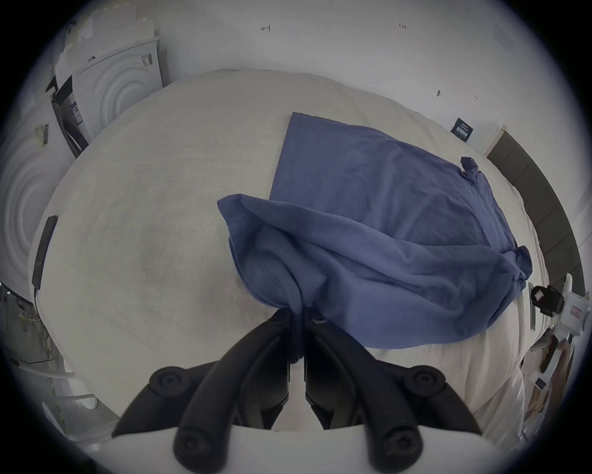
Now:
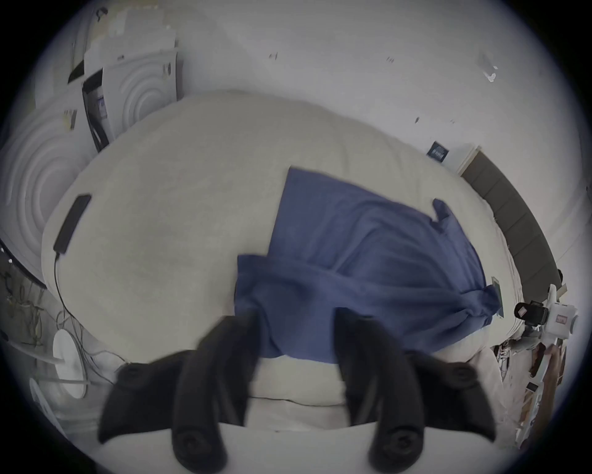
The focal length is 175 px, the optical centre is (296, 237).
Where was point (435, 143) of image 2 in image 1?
[458, 119]
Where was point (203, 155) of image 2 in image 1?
[165, 144]
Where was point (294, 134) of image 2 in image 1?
[297, 103]
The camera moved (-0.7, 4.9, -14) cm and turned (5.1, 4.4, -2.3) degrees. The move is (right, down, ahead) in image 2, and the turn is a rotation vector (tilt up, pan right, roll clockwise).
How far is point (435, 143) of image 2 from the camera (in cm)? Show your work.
In image 1: (458, 119)
Lens distortion: too large to triangulate
Estimated depth ≈ 89.3 cm
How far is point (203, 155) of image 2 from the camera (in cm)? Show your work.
In image 1: (165, 144)
Lens distortion: too large to triangulate
Estimated depth ≈ 34.6 cm
